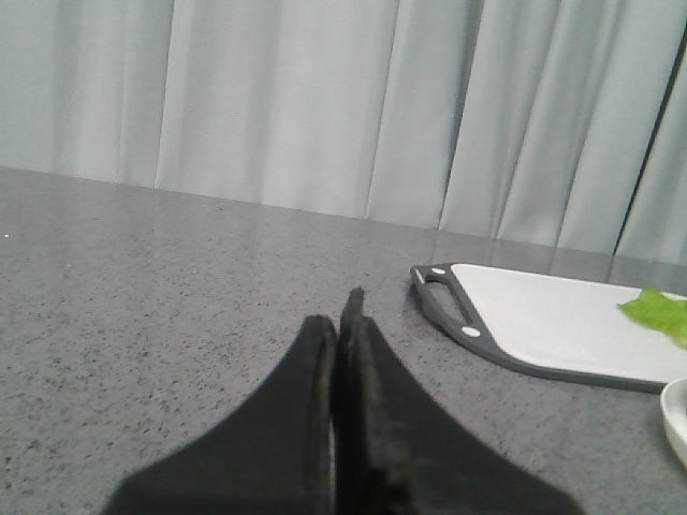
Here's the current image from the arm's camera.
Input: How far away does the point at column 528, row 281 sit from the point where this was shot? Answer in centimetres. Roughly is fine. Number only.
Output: 60
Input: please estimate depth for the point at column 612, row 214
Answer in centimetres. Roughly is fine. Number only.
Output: 81
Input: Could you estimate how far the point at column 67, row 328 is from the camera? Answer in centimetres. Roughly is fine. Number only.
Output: 36
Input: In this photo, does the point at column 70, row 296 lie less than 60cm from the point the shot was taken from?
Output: yes
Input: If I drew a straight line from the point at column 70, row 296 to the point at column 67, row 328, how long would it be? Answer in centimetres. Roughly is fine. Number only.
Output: 5
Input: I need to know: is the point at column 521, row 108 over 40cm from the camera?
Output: yes
